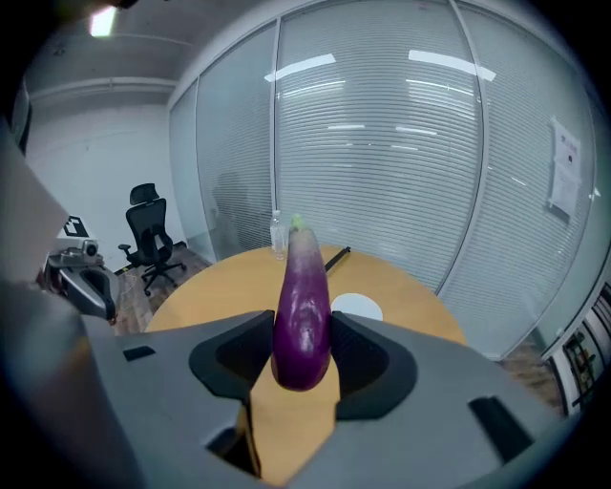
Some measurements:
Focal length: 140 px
Distance of the surface at (181, 293) from the lens (cm)? Round it.

43 centimeters.

Is the surface at (206, 224) less than 310 centimeters out from the lens? Reply YES or NO.

YES

Is the surface at (361, 350) at less than 10 centimeters from the camera? Reply YES or NO.

YES

What's the distance from my viewpoint to the surface at (382, 183) (cm)? Round it.

Maybe 60 centimeters.

what is distance of the surface at (211, 259) to the camera
I need it in cm. Round it.

I'd estimate 186 centimeters.

What's the depth to the surface at (373, 272) (cm)? Round it.

It's about 59 centimeters away.

From this vantage point, how far off is the surface at (339, 135) (cm)? Round it.

It's roughly 60 centimeters from the lens.

